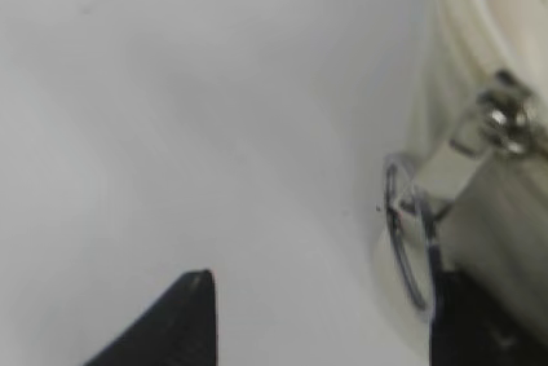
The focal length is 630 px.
1. Is the zipper slider at 504,120 left or right of the gripper, and by how much? Give it in inches.
right: 0.9
